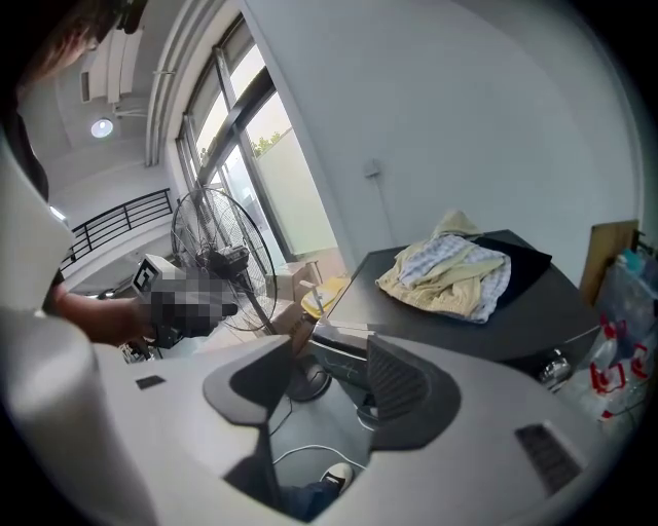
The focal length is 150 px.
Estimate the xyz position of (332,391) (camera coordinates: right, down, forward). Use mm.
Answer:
(25, 916, 906)

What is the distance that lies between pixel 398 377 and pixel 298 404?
4.216 ft

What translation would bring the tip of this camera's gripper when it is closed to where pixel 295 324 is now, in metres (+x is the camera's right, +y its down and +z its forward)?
(-0.294, 0.508, 1.220)

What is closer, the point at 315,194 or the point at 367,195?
the point at 367,195

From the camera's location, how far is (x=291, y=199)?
158.6cm

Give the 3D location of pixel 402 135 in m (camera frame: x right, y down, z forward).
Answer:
(0.366, -0.634, 0.606)

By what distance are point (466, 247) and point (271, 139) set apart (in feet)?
6.212

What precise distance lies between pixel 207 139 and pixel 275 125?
1.747 meters

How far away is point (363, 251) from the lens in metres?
1.029

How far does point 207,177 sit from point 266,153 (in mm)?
1746

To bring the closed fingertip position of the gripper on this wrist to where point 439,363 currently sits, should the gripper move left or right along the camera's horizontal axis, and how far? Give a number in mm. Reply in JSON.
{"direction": "right", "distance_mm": 57}

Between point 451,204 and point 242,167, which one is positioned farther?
point 242,167

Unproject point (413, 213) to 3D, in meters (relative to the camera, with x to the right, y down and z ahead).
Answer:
(0.457, -0.263, 0.760)

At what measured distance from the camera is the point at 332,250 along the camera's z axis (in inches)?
63.81

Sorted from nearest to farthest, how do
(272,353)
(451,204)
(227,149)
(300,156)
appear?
(272,353) < (451,204) < (300,156) < (227,149)

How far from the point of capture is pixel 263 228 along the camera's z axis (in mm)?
2009

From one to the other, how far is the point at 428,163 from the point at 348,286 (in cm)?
71.2

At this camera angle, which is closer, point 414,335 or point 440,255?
point 414,335

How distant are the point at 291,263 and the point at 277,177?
38.66 inches

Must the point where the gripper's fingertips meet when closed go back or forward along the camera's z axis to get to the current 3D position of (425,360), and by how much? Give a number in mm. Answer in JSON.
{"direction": "back", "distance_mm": 47}

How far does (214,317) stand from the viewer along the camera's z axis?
0.212 meters

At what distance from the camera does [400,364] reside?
0.065 meters

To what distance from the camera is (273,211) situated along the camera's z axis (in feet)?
5.956

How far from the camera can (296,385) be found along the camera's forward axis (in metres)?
1.002

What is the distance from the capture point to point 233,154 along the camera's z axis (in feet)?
5.571

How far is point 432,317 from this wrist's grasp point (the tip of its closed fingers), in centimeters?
26.1

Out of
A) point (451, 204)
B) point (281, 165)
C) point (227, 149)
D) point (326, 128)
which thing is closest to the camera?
point (451, 204)
